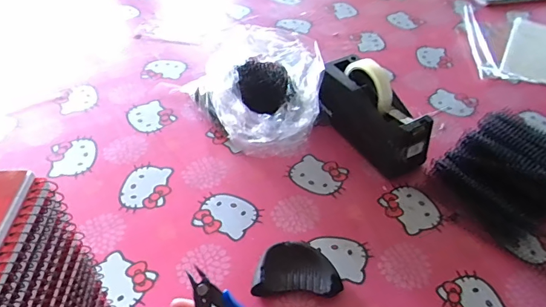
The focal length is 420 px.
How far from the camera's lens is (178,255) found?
53.8cm

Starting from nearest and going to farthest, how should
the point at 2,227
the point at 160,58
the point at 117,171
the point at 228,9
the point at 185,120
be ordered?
the point at 2,227 < the point at 117,171 < the point at 185,120 < the point at 160,58 < the point at 228,9

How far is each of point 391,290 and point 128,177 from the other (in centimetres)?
40.5

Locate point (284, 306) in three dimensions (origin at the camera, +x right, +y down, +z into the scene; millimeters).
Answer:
(14, 182, 493)

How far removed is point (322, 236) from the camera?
0.570m

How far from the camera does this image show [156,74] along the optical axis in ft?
2.720

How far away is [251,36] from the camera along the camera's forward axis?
71.0cm

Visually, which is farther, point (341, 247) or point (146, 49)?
point (146, 49)

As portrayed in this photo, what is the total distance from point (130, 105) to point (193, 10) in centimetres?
38.4

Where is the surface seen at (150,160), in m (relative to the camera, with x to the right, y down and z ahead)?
(-0.193, 0.012, 0.653)

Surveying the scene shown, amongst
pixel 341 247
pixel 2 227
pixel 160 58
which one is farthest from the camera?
pixel 160 58

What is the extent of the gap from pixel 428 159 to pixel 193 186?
0.364m

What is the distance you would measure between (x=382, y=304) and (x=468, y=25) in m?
0.719

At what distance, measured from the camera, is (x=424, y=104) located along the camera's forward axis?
0.770m

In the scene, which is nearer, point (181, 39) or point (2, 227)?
point (2, 227)

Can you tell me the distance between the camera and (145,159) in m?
0.654

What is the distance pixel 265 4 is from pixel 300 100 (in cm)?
47.4

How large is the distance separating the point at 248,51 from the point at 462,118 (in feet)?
1.311

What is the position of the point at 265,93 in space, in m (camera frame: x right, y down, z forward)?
(-0.013, -0.097, 0.680)

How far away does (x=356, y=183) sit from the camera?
2.069 feet

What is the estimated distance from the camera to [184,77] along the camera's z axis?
82.1 centimetres

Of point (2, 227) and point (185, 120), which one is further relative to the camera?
point (185, 120)

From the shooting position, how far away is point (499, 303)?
0.502m
